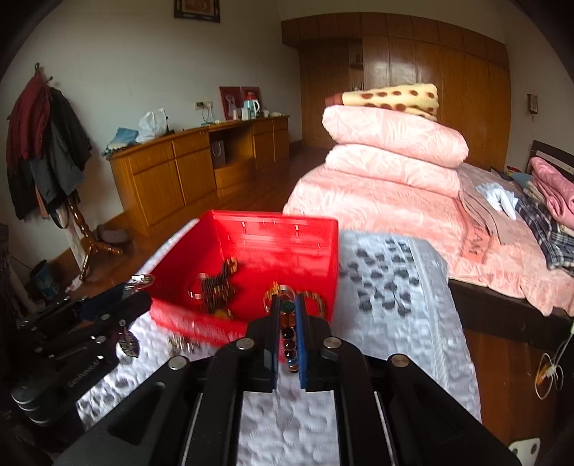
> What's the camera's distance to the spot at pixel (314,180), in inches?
34.8 inches
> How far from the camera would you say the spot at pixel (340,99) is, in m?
0.828 metres
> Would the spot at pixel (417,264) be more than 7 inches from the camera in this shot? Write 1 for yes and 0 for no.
1
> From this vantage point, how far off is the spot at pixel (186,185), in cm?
163.1 centimetres
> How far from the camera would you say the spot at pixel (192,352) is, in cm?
23.6 centimetres
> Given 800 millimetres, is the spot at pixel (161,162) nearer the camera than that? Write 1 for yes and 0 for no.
0
